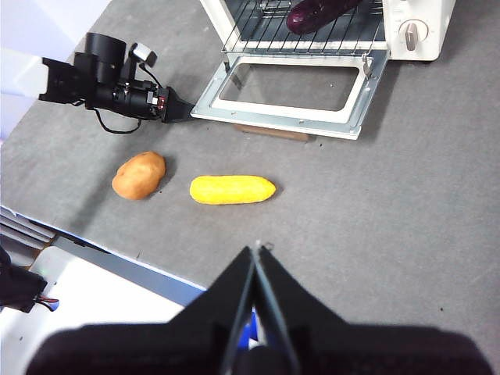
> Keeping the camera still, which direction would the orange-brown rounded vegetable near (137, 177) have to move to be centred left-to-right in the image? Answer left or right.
right
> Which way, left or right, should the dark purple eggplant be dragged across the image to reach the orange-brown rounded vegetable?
left
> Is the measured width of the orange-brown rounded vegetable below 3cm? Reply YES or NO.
NO
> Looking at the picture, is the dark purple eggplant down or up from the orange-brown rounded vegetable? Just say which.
up
